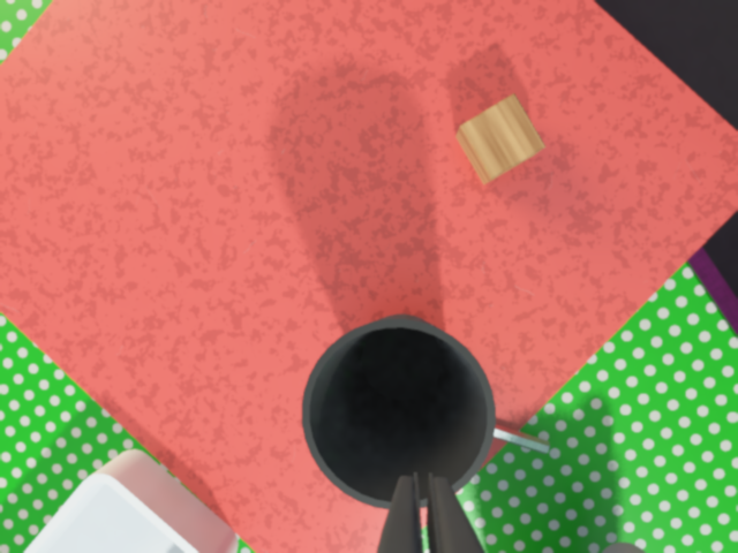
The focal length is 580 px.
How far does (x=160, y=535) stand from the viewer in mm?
327

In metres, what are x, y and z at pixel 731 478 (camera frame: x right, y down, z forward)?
(0.191, 0.106, 0.306)

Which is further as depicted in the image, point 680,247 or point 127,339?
point 127,339

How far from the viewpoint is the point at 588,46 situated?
300mm

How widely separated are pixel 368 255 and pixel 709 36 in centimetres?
69.4

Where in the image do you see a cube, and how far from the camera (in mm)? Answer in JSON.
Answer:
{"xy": [499, 138], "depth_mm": 277}

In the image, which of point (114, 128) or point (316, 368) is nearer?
point (316, 368)

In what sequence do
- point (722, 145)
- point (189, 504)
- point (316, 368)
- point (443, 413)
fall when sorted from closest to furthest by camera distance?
point (316, 368) < point (443, 413) < point (722, 145) < point (189, 504)

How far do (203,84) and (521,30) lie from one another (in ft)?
0.560

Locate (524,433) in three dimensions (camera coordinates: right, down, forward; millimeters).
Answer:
(82, 83, 309)

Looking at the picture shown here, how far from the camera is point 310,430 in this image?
0.696ft

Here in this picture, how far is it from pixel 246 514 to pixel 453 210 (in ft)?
0.669

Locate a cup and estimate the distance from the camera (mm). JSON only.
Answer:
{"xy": [397, 409], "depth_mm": 299}

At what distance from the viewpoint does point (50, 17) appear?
0.320m

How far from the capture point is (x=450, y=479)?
0.214 metres

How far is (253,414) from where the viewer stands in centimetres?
32.3

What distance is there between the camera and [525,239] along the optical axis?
1.009ft

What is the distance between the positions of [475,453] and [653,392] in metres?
0.147

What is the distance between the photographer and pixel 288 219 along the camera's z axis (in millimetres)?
316
